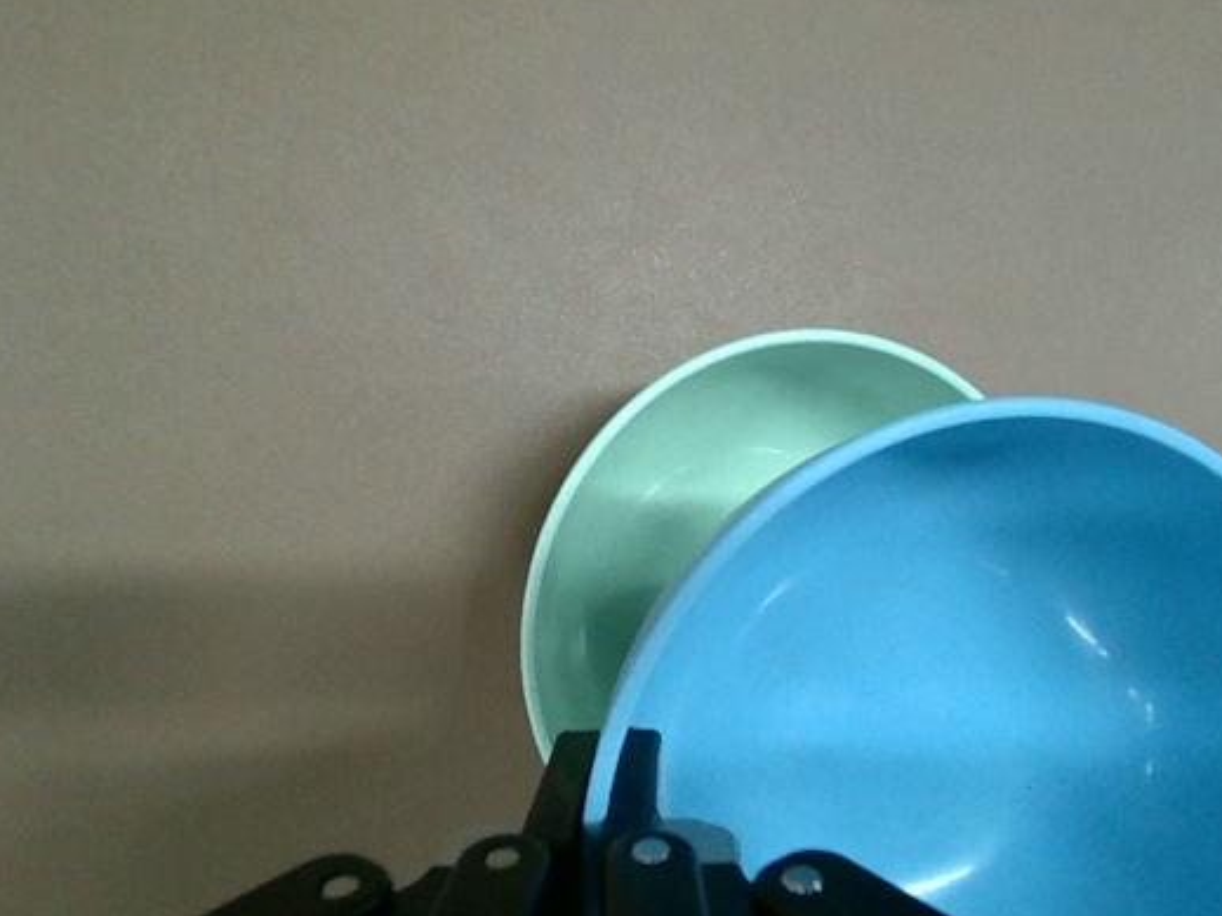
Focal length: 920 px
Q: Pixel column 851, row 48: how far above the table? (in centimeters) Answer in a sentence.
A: Its height is 0.0cm.
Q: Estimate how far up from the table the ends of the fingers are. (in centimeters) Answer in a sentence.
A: The drop is 8.2cm.
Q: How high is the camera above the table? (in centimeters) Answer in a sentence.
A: It's 24.3cm up.
